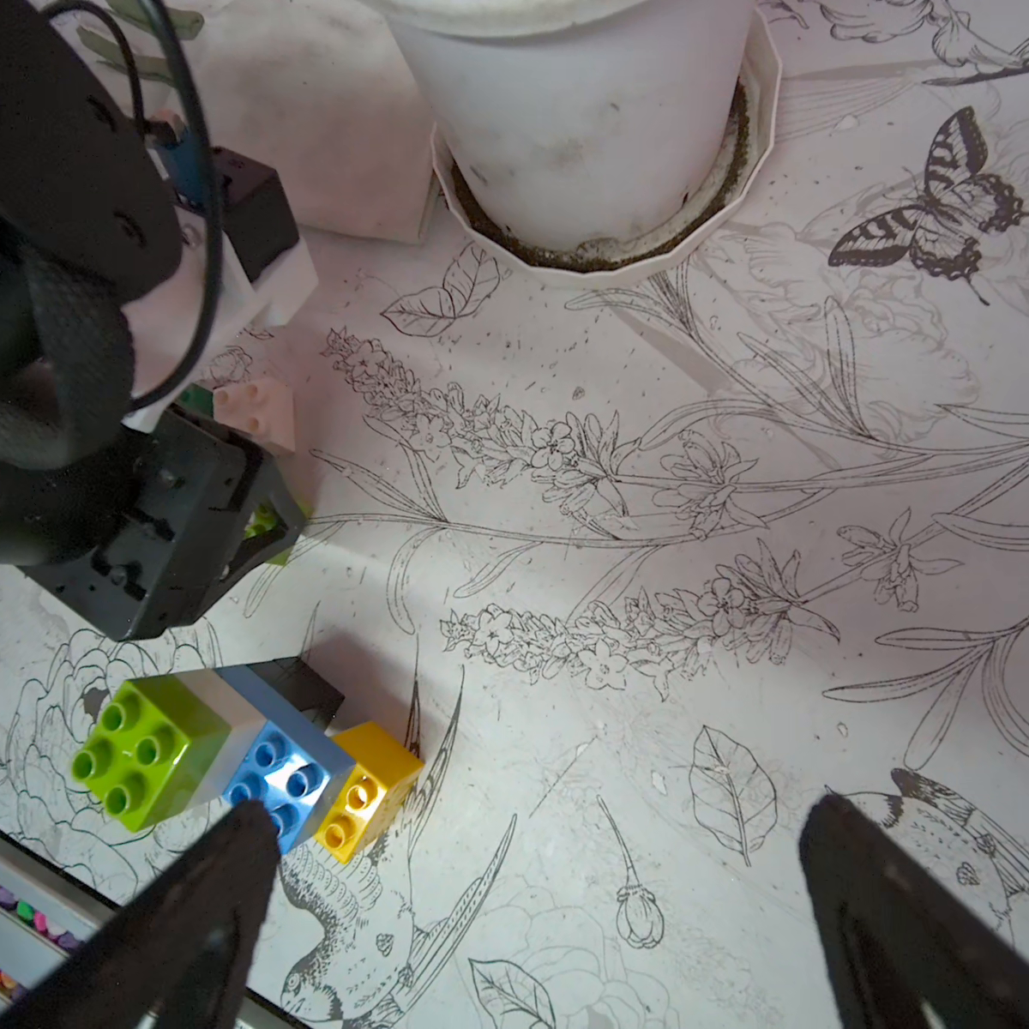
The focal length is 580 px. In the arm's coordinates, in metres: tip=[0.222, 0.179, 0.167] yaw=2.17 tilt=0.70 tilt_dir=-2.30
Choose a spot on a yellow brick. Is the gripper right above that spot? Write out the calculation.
Yellow brick: at (382, 780)
Spot straight below the gripper: (614, 714)
Gap right in the picture ≈ -0.088 m
Gap up in the picture ≈ -0.022 m
Picture right, in the arm's axes = (cos(yaw), sin(yaw)) = (cos(2.17), sin(2.17)) = (-0.564, 0.826)
Picture up, in the arm's axes = (-sin(yaw), cos(yaw)) = (-0.826, -0.564)
Move = gap right × picture right + gap up × picture up = -0.088 × (-0.564, 0.826) + (-0.022) × (-0.826, -0.564) = (0.068, -0.060) m
Target = tip + move = (0.222, 0.179) + (0.068, -0.060) = (0.290, 0.119) m
Distance to move = √(0.068² + (-0.060)²) = 0.091 m
Lined up (within 0.02 m)? 0.091 ≥ 0.02, so no
